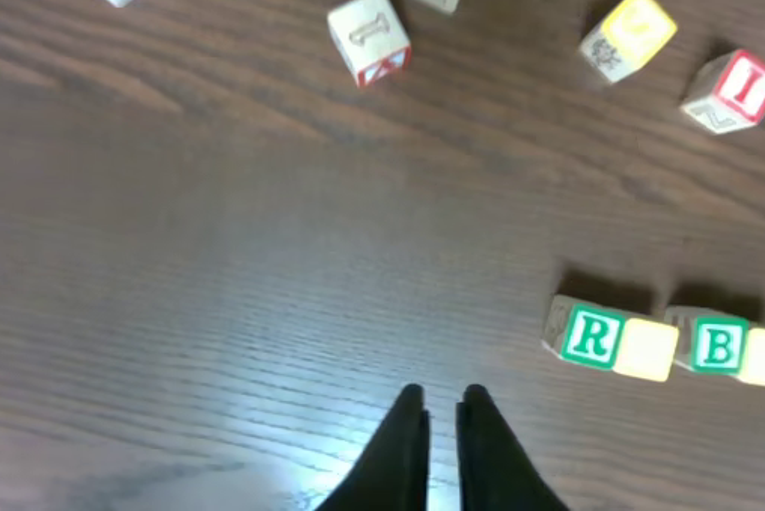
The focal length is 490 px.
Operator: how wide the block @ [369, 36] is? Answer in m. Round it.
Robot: 0.03 meters
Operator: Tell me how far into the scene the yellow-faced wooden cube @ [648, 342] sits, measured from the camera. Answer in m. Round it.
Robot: 0.25 meters
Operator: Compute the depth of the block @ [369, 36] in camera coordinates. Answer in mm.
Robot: 229 millimeters
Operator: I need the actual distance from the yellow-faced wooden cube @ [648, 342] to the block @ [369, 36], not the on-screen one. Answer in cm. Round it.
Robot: 21 centimeters
